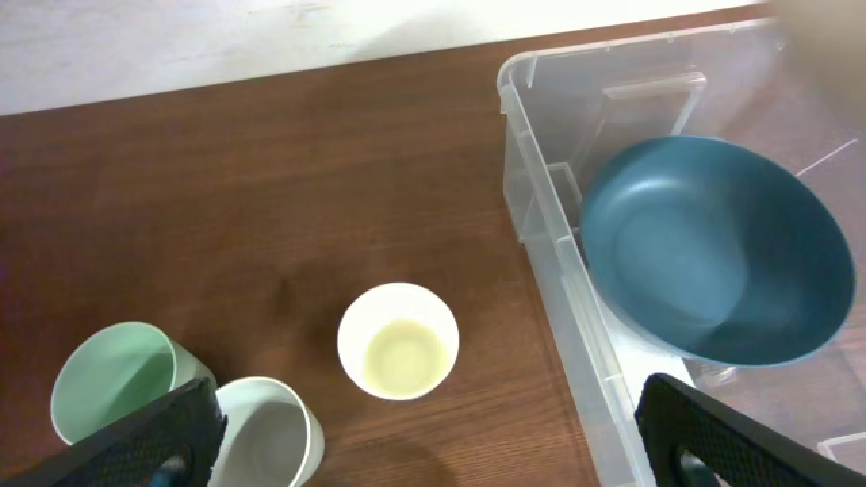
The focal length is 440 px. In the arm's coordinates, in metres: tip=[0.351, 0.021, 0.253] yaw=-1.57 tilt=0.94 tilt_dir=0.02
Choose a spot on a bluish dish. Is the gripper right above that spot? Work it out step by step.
Bluish dish: pixel (720, 261)
Spot straight below the gripper: (443, 454)
Offset right in the image ~ 0.247 m
Offset up in the image ~ 0.155 m
Image right, in the arm's axes = (cos(yaw), sin(yaw)) = (cos(-1.57), sin(-1.57)) = (0.001, -1.000)
Image up, in the arm's axes = (-sin(yaw), cos(yaw)) = (1.000, 0.001)
Move = offset right * image right + offset up * image up = 0.247 * (0.001, -1.000) + 0.155 * (1.000, 0.001) = (0.155, -0.247) m
New position = tip + move = (0.351, 0.021) + (0.155, -0.247) = (0.506, -0.226) m
Length of the move = sqrt(0.155**2 + (-0.247)**2) = 0.292 m
Lined up (within 0.02 m)? 0.292 >= 0.02, so no
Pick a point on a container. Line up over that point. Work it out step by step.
Container: pixel (711, 81)
Spot straight below the gripper: (443, 454)
Offset right in the image ~ 0.232 m
Offset up in the image ~ 0.286 m
Image right, in the arm's axes = (cos(yaw), sin(yaw)) = (cos(-1.57), sin(-1.57)) = (0.001, -1.000)
Image up, in the arm's axes = (-sin(yaw), cos(yaw)) = (1.000, 0.001)
Move = offset right * image right + offset up * image up = 0.232 * (0.001, -1.000) + 0.286 * (1.000, 0.001) = (0.286, -0.232) m
New position = tip + move = (0.351, 0.021) + (0.286, -0.232) = (0.637, -0.211) m
Length of the move = sqrt(0.286**2 + (-0.232)**2) = 0.368 m
Lined up before the move (within 0.02 m)? 0.368 >= 0.02, so no
